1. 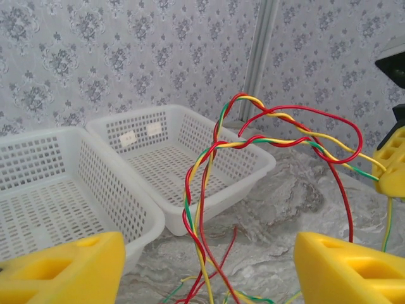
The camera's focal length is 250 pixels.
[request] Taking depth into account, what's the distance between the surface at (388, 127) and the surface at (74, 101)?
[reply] 759 millimeters
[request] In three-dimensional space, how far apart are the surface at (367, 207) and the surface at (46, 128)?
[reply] 726 millimeters
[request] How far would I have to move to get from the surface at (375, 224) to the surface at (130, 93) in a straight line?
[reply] 622 millimeters
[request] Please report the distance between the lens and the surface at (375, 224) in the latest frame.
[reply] 517 millimeters
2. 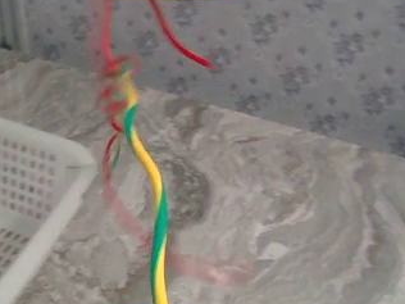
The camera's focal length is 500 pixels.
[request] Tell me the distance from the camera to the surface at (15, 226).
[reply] 497 millimeters
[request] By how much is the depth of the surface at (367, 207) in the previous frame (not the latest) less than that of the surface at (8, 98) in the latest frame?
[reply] 111 millimeters
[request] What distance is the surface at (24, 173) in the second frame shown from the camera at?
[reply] 477 millimeters
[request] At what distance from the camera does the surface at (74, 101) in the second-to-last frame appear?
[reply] 523 millimeters
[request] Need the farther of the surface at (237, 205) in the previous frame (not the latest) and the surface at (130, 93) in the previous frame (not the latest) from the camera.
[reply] the surface at (130, 93) in the previous frame (not the latest)
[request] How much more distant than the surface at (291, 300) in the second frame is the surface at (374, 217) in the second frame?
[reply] 103 millimeters
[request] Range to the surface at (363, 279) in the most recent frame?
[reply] 516 millimeters
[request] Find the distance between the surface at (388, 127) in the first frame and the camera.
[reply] 634 millimeters
